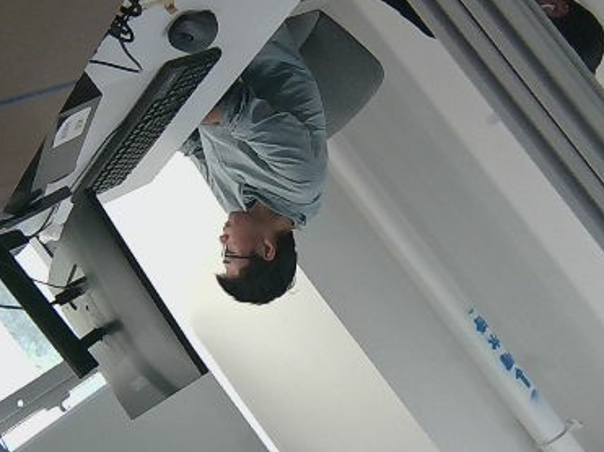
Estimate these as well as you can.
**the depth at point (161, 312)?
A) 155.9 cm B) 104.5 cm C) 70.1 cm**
B)

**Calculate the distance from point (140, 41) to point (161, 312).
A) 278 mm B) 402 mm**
B)

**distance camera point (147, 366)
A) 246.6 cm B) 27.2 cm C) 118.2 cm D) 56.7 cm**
C)

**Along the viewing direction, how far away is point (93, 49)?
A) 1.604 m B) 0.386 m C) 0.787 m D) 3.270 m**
C)

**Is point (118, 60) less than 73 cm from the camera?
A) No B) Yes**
A)

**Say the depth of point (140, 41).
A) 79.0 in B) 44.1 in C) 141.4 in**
B)

